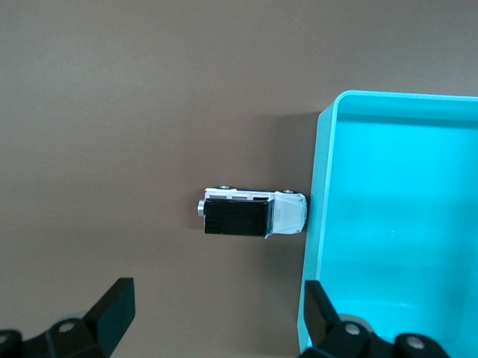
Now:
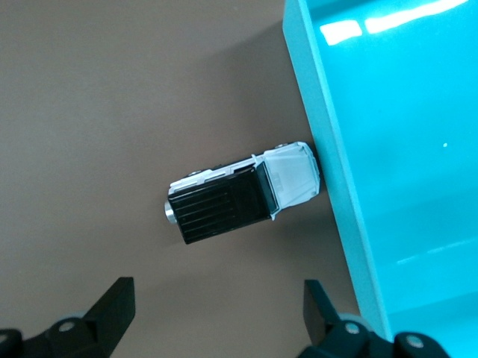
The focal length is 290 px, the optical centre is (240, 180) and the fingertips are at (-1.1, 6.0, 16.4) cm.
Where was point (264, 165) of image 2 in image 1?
[273, 202]
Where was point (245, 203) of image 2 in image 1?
[253, 221]
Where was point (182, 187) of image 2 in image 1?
[216, 195]
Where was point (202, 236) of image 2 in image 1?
[217, 232]
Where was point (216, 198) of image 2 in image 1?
[236, 211]
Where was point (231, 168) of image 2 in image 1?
[251, 194]
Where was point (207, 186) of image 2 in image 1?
[233, 202]
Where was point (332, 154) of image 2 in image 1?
[318, 210]
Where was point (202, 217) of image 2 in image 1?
[222, 220]
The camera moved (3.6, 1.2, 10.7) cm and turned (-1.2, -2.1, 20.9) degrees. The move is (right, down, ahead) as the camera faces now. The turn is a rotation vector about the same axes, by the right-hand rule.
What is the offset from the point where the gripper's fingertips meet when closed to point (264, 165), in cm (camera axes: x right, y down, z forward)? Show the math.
Same point in image 1: (273, 202)
Lens distortion: small
Without the rotation = (273, 202) rotated by (1.2, 2.1, -20.9) degrees = (288, 181)
Disparity in x = 288 − 264 = 24 px
Pixels from centre = 288 − 240 = 48 px
Depth = (focal length × move right − pixels from centre × move ahead) / disparity = (290 × 3.6 − 48 × 10.7) / 24 = (1044 − 513.6) / 24 = 530.4 / 24 = 22.1 cm
Right of the camera = (x − centre x) × depth / focal length = (264 − 240) × 22.1 / 290 = 1.8 cm
Down from the camera = (y − centre y) × depth / focal length = (165 − 180) × 22.1 / 290 = -1.1 cm
Offset = (right, down, depth) − fingertips = (1.8, -1.1, 22.1) − (-1.1, 6.0, 16.4) = (2.9, -7.1, 5.7) cm
Is that point where the fingertips would close? no
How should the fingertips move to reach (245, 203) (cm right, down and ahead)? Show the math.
Same point in image 1: (253, 221)
Lens distortion: small
Without the rotation = (253, 221) rotated by (1.2, 2.1, -20.9) degrees = (276, 206)
Disparity in x = 276 − 245 = 31 px
Pixels from centre = 276 − 240 = 36 px
Depth = (focal length × move right − pixels from centre × move ahead) / disparity = (290 × 3.6 − 36 × 10.7) / 31 = (1044 − 385.2) / 31 = 658.8 / 31 = 21.3 cm
Right of the camera = (x − centre x) × depth / focal length = (245 − 240) × 21.3 / 290 = 0.4 cm
Down from the camera = (y − centre y) × depth / focal length = (203 − 180) × 21.3 / 290 = 1.7 cm
Offset = (right, down, depth) − fingertips = (0.4, 1.7, 21.3) − (-1.1, 6.0, 16.4) = (1.5, -4.3, 4.9) cm
Is that point where the fingertips would close? no
